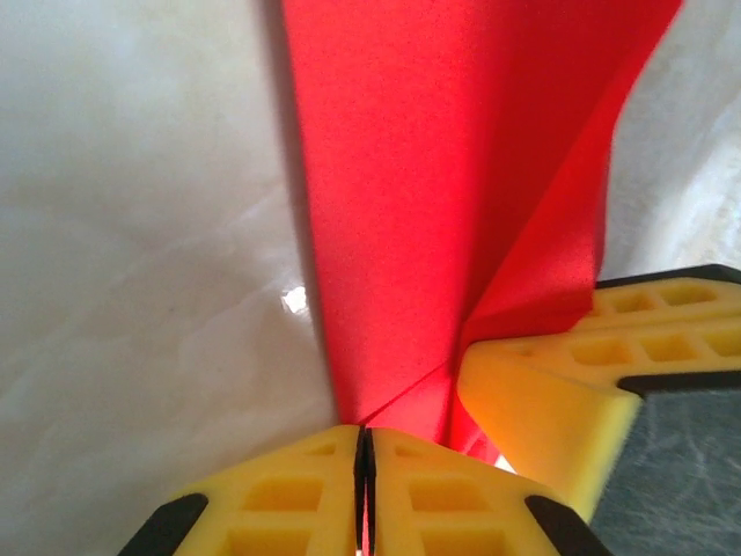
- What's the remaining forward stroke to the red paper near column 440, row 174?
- 1.8 cm.
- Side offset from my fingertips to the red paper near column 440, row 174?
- Right: 1.4 cm.
